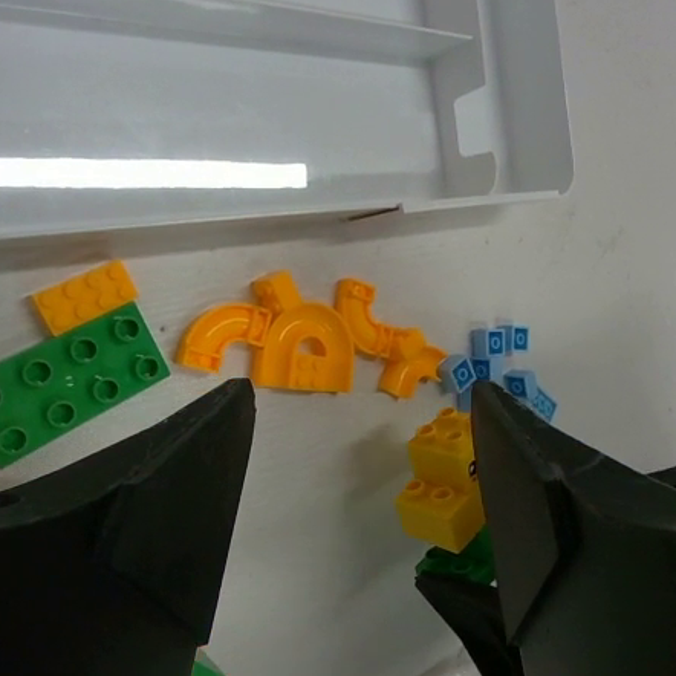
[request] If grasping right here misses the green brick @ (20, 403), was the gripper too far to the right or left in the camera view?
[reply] Right.
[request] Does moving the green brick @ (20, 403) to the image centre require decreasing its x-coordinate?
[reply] No.
